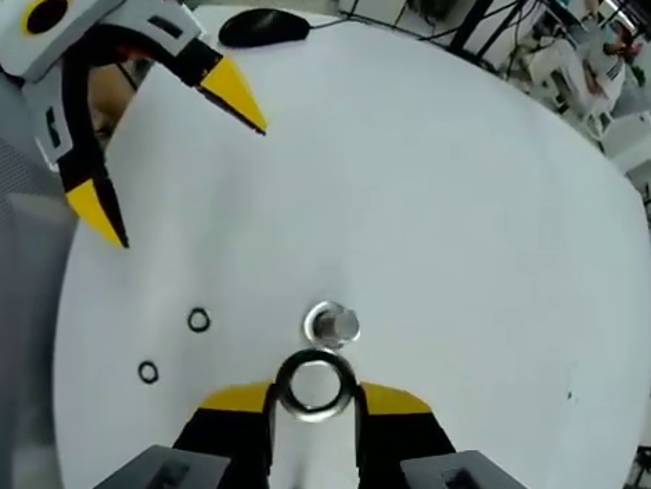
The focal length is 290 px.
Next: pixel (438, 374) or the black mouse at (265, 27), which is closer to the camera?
pixel (438, 374)
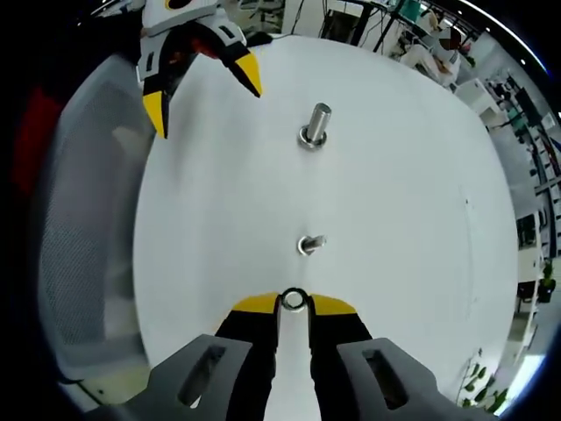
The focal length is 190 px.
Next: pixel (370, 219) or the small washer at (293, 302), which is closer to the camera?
the small washer at (293, 302)
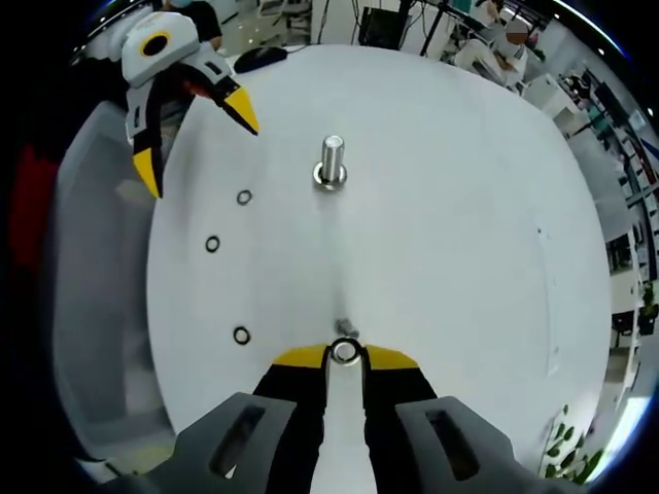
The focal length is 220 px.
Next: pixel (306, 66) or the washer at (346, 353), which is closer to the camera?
the washer at (346, 353)
